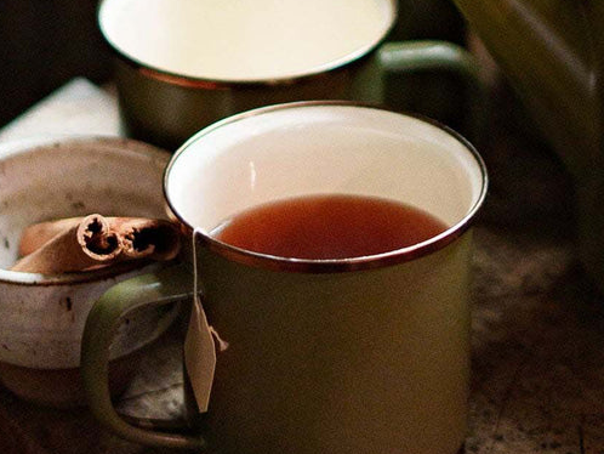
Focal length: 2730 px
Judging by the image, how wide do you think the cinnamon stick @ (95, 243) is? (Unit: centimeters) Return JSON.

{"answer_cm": 1.7}

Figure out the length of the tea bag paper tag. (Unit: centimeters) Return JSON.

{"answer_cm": 3.2}

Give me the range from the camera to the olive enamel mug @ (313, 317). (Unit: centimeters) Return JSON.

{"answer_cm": 74.5}

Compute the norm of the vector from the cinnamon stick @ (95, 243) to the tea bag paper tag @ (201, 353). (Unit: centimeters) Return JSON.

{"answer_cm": 5.1}

